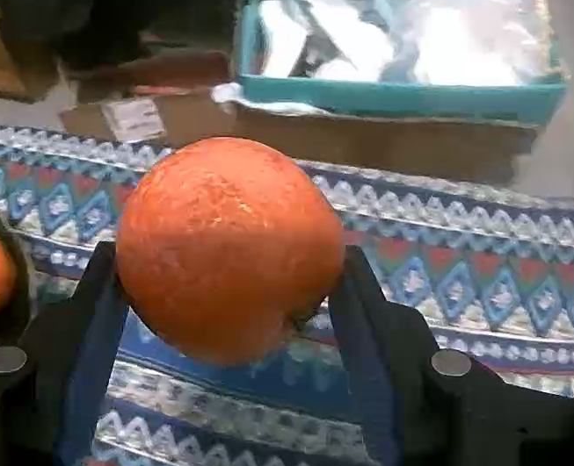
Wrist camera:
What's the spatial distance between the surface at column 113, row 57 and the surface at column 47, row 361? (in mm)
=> Approximately 859mm.
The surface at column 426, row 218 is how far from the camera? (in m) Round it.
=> Approximately 0.40m.
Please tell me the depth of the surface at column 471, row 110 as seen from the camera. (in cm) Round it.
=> That's 53cm.
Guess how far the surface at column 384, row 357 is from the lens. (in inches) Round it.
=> It's about 3in away.
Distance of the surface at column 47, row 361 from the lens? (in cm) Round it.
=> Maybe 8cm.
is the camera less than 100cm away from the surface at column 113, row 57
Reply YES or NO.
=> YES
